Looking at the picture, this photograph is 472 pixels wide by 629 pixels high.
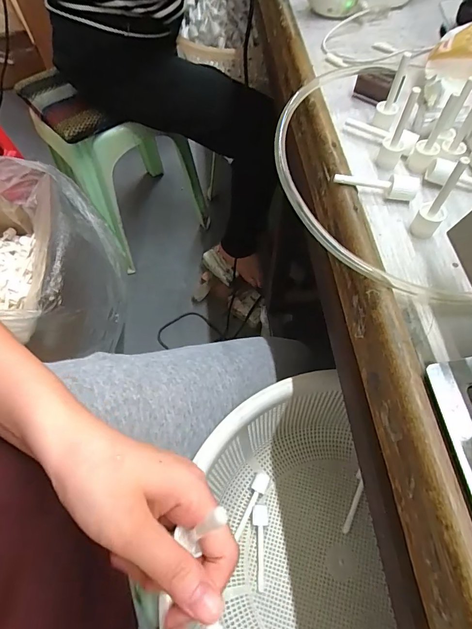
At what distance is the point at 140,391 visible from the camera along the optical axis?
360mm

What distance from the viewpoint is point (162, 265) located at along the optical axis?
4.074 ft

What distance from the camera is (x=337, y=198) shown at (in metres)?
0.31

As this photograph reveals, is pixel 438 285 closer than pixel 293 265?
Yes

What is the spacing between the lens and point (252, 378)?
17.08 inches

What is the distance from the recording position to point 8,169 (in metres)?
0.71

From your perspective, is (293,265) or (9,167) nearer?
(9,167)

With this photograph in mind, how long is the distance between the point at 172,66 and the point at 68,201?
0.34m

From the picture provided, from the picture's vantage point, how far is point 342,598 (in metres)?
0.41

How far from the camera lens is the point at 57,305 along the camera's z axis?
606 mm

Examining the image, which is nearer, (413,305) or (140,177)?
(413,305)

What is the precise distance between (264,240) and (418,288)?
85.3 centimetres

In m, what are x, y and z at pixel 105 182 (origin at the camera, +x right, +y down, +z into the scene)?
(-0.313, -0.315, 0.899)

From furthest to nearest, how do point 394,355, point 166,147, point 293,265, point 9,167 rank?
point 166,147, point 293,265, point 9,167, point 394,355

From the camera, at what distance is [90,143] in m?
0.82

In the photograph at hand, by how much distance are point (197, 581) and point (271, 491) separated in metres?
0.30

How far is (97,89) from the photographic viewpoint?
767 mm

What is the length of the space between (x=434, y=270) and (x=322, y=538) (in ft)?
1.10

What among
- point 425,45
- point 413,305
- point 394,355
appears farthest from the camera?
point 425,45

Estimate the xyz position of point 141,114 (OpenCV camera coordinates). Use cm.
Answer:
(-20.0, -42.6, 79.7)

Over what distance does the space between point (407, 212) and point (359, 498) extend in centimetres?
33.8

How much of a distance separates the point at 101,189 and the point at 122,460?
85.7cm

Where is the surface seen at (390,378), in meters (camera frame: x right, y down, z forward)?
(0.097, 0.040, 0.235)
